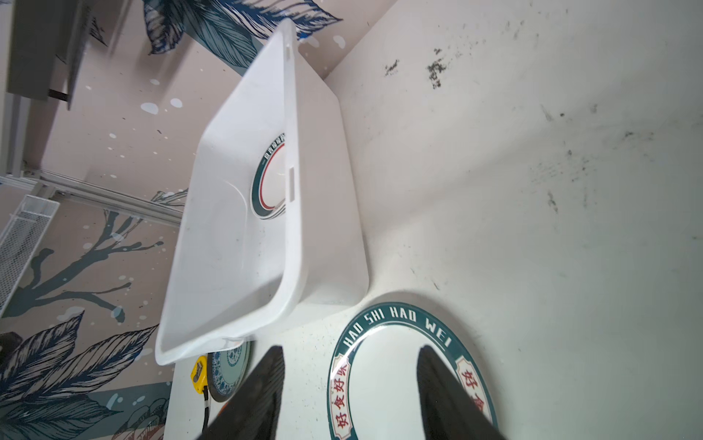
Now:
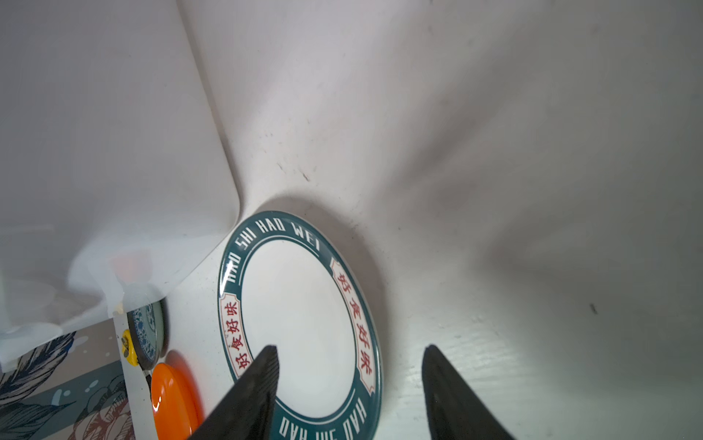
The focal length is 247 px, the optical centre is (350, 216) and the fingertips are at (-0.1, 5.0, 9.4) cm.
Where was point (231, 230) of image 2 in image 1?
[356, 304]
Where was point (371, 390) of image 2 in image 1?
out of view
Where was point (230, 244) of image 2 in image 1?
[358, 317]
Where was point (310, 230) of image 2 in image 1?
[443, 329]
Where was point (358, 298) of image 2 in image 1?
[485, 395]
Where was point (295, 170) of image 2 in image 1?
[427, 278]
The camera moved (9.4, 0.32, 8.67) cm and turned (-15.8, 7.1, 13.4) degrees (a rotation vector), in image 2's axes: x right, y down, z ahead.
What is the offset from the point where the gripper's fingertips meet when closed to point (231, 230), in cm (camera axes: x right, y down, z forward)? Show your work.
Match in image 1: (356, 304)
Lens distortion: small
Without the rotation = (356, 304) rotated by (15.8, -7.1, -13.4) degrees = (337, 233)
Shift in x = 337 - 231 = 106 px
Pixels from centre = 337 - 350 = -13 px
Depth = (focal length * move right - pixels from centre * move ahead) / shift = (247 * 9.4 - (-13) * 8.67) / 106 = (2321.8 - (-112.71)) / 106 = 2434.51 / 106 = 23.0 cm
Right of the camera = (x - centre x) * depth / focal length = (231 - 350) * 23.0 / 247 = -11.1 cm
Down from the camera = (y - centre y) * depth / focal length = (230 - 216) * 23.0 / 247 = 1.3 cm
Offset = (right, down, depth) - fingertips = (-11.1, 1.3, 23.0) - (-0.1, 5.0, 9.4) = (-11.0, -3.7, 13.6) cm
Between the fingers? no
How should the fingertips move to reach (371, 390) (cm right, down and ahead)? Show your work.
Match in image 1: out of view, so can't triangulate
Estimated depth ~ 14.6 cm
Right of the camera ~ 1.2 cm
Down from the camera ~ 9.7 cm
Offset = (right, down, depth) - fingertips = (1.2, 9.7, 14.6) - (-0.1, 5.0, 9.4) = (1.3, 4.7, 5.2) cm
Between the fingers? no
